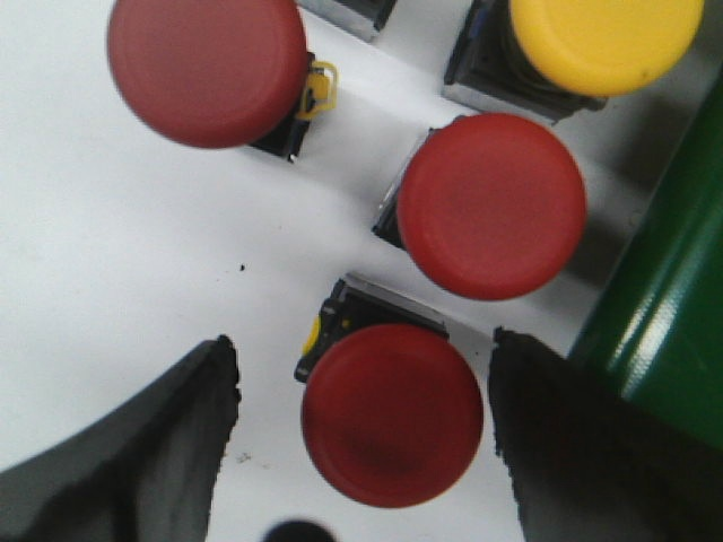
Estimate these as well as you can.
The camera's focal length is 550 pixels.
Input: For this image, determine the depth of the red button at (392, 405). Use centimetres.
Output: 11.3
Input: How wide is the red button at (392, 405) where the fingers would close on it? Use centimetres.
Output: 3.7
